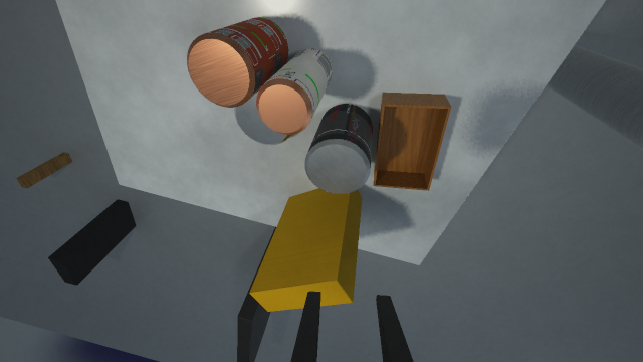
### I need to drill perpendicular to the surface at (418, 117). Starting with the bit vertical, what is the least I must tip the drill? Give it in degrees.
0

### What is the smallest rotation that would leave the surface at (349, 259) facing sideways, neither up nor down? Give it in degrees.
0

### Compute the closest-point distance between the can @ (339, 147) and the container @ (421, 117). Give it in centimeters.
0.8

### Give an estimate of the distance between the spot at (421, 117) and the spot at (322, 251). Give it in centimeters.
21.7

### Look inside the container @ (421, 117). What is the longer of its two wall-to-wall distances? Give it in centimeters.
11.6

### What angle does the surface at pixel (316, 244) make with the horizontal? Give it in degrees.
90

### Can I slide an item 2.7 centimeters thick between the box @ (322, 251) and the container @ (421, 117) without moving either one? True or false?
true

